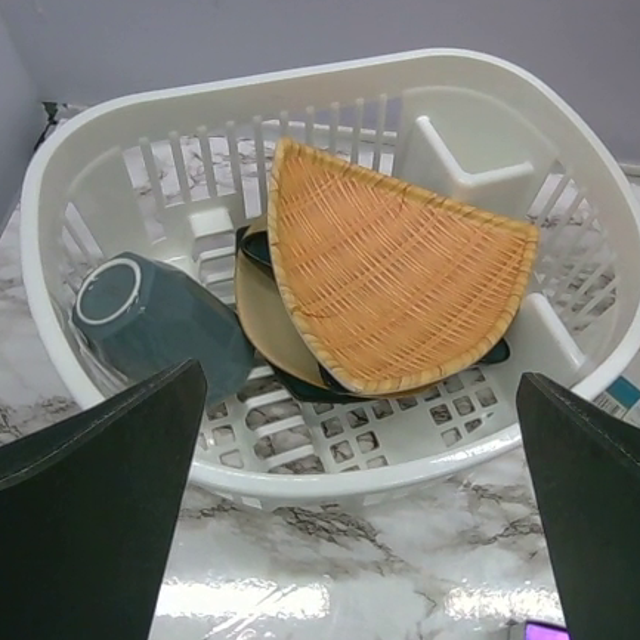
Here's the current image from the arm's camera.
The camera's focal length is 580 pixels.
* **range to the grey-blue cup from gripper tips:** 24.0 cm
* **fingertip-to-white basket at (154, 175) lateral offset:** Left 17.0 cm
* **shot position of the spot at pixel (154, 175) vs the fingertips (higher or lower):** Higher
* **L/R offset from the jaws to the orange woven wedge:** Right 2.5 cm
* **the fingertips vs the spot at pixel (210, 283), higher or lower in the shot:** Lower
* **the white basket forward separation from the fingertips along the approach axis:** 29.4 cm
